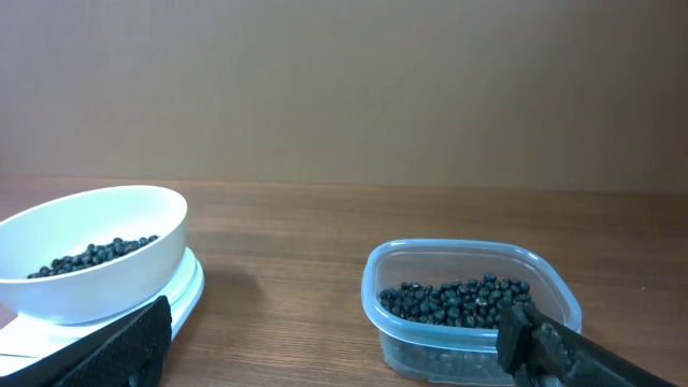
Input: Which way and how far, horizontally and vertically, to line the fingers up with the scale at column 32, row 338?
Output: 264 mm left, 165 mm down
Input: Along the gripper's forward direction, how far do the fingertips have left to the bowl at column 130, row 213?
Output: 271 mm
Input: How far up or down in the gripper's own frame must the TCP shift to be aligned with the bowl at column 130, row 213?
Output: 112 mm down
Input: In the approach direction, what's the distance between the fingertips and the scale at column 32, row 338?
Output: 144 mm
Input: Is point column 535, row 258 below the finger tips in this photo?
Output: no
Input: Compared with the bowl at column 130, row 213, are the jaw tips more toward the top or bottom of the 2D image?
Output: bottom
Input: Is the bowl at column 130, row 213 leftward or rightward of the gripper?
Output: left
